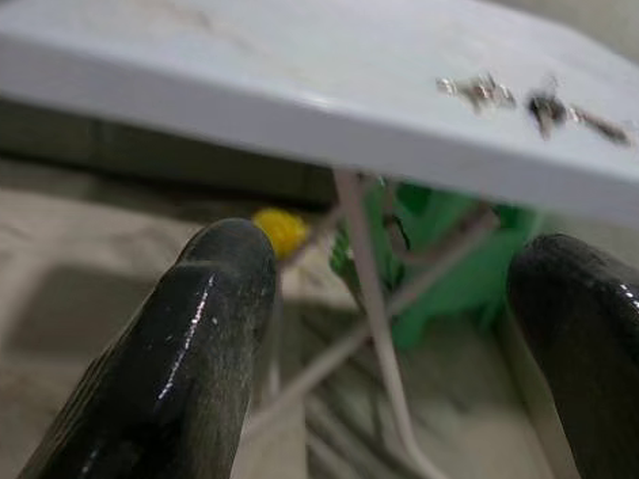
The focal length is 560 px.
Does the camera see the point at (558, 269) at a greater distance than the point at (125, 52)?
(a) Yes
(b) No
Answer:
b
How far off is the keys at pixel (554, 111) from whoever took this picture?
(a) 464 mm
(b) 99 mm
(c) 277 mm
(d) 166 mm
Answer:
a
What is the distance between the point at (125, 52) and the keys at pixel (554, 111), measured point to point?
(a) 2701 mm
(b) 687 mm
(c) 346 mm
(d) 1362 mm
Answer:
c
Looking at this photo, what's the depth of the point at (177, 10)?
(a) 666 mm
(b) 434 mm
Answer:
b
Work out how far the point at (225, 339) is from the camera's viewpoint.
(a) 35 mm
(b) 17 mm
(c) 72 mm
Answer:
c
